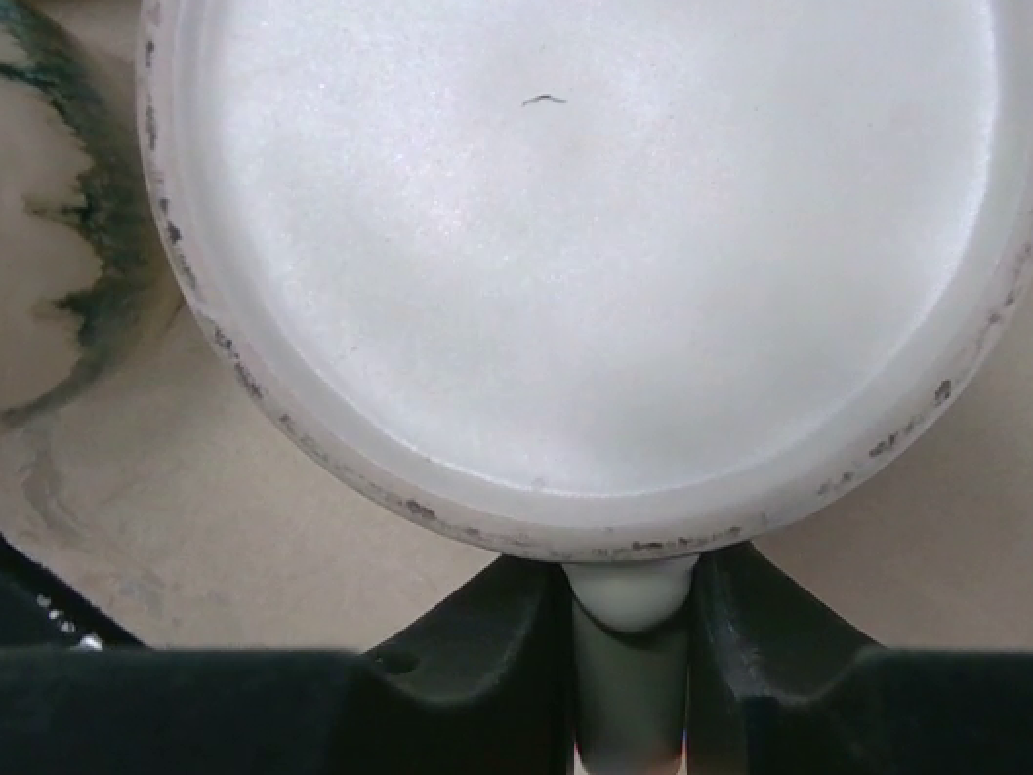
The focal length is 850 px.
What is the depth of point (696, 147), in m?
0.087
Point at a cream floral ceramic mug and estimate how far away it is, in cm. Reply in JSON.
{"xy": [608, 225], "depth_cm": 8.8}
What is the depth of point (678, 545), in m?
0.093
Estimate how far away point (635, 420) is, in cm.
9.0
